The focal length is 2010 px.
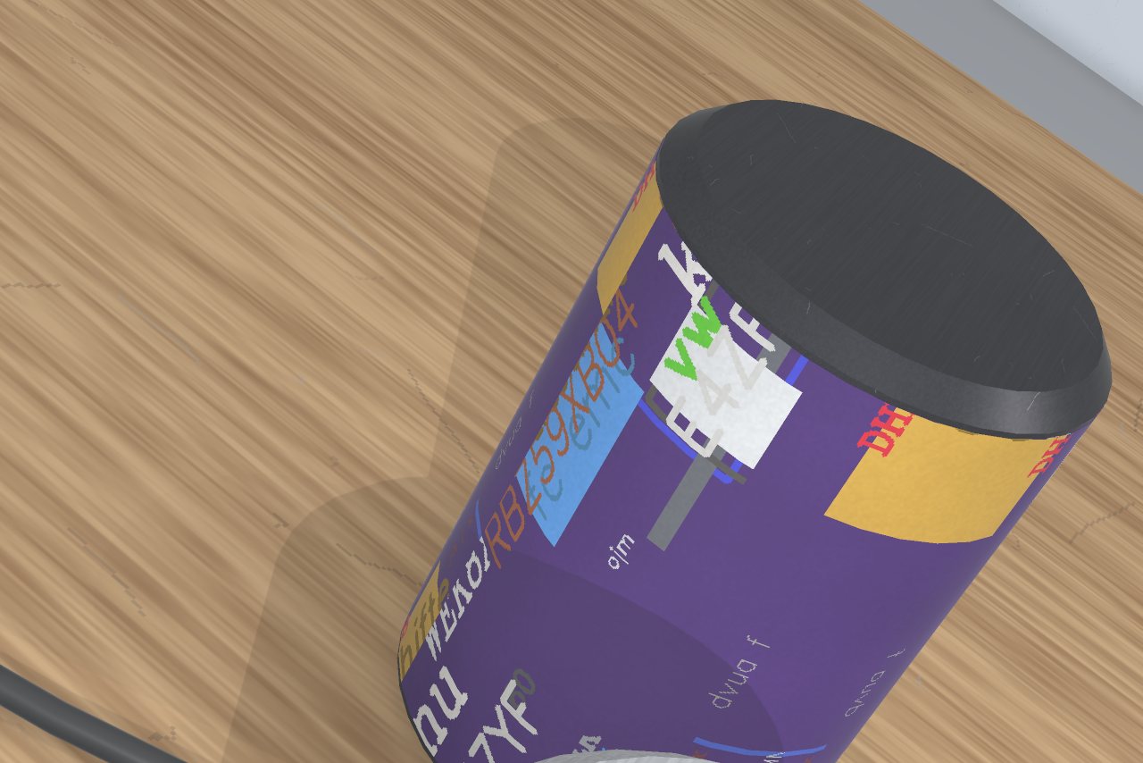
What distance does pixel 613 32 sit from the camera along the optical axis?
57.4 cm

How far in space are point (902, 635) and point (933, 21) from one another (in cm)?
254.0

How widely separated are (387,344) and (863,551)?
158 millimetres

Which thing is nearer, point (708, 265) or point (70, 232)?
point (708, 265)

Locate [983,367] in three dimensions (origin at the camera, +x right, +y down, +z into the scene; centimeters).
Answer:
(5.5, -0.2, 26.9)

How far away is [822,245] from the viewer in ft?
0.91

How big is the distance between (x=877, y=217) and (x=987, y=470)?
1.67 inches

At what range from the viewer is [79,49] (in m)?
0.45

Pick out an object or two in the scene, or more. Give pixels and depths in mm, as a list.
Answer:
- can (755,454): 270 mm

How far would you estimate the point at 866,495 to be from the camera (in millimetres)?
270

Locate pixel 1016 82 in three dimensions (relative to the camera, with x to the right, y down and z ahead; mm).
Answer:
(597, -401, 2694)

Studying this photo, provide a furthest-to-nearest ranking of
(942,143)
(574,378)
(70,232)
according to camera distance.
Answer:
(942,143)
(70,232)
(574,378)

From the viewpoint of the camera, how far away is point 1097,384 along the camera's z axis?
0.28 m

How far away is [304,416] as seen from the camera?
38.1 centimetres

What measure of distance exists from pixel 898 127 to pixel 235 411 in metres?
0.30

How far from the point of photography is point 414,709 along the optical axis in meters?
0.33

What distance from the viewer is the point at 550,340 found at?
43.7 centimetres
